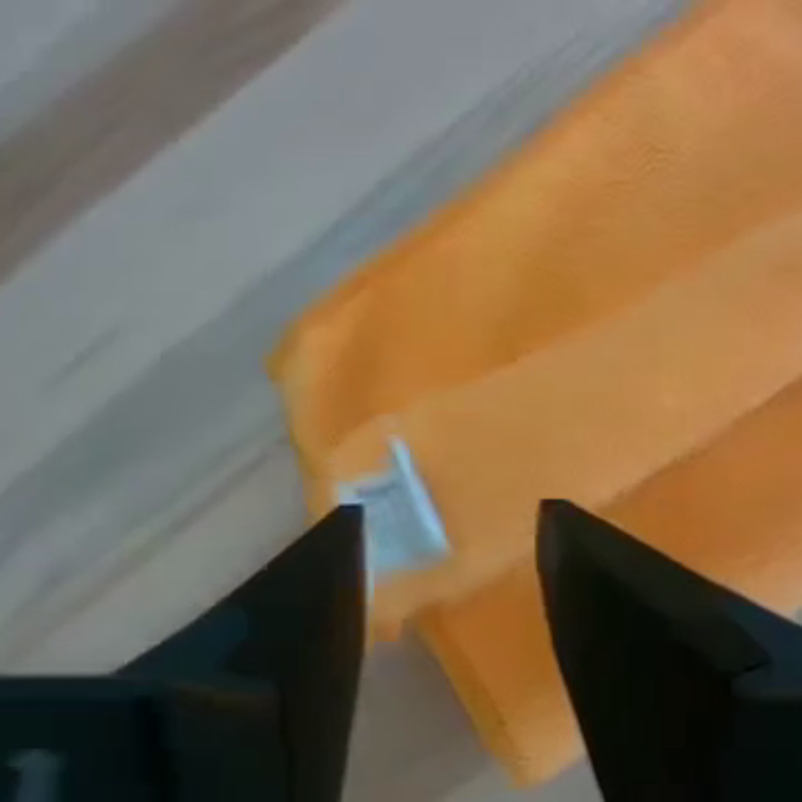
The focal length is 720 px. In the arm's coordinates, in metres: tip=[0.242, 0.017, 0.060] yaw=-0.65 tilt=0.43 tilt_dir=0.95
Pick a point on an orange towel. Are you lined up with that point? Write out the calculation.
Orange towel: at (722, 333)
Going straight down, the gripper lands at: (431, 514)
Error right in the image ≈ 0.066 m
Error up in the image ≈ 0.040 m
Image right, in the arm's axes = (cos(yaw), sin(yaw)) = (cos(-0.65), sin(-0.65)) = (0.796, -0.605)
Image up, in the arm's axes = (-sin(yaw), cos(yaw)) = (0.605, 0.796)
Move = error right * image right + error up * image up = 0.066 * (0.796, -0.605) + 0.040 * (0.605, 0.796) = (0.077, -0.008) m
New position = tip + move = (0.242, 0.017) + (0.077, -0.008) = (0.319, 0.009) m
Length of the move = sqrt(0.077^2 + (-0.008)^2) = 0.077 m
Lined up (within 0.02 m)? 0.077 >= 0.02, so no
